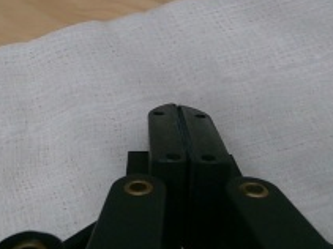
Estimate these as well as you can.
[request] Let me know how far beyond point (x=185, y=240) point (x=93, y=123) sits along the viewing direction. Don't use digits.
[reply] five centimetres
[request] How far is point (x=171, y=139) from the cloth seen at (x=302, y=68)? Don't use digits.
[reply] eight centimetres
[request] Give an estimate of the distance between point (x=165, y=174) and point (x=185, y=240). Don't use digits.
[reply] two centimetres
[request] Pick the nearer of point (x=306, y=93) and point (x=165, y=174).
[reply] point (x=165, y=174)
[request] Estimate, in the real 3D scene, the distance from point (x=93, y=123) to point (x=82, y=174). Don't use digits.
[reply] two centimetres
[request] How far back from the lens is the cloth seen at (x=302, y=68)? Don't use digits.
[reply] fifteen centimetres
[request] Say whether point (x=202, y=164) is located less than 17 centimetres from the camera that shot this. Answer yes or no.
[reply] yes
